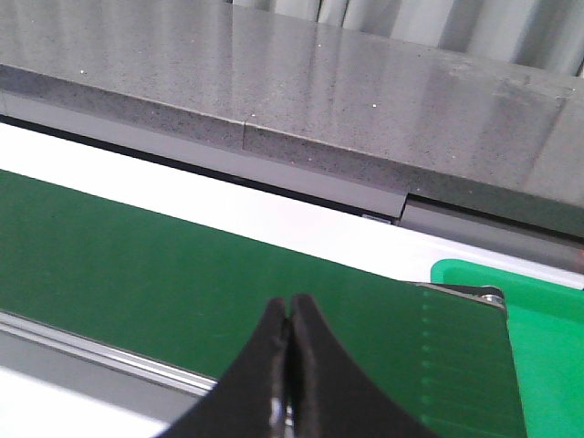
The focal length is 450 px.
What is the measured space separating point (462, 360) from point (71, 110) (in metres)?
0.567

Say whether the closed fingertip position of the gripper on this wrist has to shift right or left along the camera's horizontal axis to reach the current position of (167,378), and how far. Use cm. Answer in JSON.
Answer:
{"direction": "left", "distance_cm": 8.5}

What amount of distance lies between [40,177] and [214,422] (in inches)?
23.12

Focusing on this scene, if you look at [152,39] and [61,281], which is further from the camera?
[152,39]

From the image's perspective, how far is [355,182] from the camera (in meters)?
0.577

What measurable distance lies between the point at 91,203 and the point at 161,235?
0.269ft

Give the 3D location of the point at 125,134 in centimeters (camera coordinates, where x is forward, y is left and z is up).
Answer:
(62.0, 22.4, 10.1)

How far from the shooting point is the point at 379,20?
106.4 cm

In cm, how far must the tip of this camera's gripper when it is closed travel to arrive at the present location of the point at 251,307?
24.3

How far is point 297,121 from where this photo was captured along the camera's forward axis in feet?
1.954

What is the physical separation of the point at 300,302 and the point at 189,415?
4.3 cm

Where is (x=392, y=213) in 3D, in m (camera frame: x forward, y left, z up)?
(0.591, -0.137, -0.006)

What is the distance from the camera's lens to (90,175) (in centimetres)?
58.5

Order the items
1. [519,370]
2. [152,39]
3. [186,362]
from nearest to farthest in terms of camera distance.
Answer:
[186,362] → [519,370] → [152,39]

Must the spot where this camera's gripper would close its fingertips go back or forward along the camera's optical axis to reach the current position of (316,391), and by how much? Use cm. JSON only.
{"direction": "back", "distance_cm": 4.6}

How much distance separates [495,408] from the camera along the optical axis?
30.9 cm

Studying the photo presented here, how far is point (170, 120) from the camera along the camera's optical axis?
0.587 m

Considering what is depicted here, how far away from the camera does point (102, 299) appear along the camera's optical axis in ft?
1.111

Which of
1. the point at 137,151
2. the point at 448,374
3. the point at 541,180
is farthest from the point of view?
the point at 137,151

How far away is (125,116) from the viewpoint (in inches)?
23.60

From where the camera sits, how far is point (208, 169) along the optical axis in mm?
622

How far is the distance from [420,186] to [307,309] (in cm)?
48.0

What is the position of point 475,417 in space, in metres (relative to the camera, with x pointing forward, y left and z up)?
(0.302, -0.124, -0.139)

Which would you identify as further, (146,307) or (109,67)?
(109,67)

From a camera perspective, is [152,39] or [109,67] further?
[152,39]

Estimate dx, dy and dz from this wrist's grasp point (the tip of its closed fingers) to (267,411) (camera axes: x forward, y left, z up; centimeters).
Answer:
(-5.0, 0.6, 0.2)

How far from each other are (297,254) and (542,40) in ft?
3.058
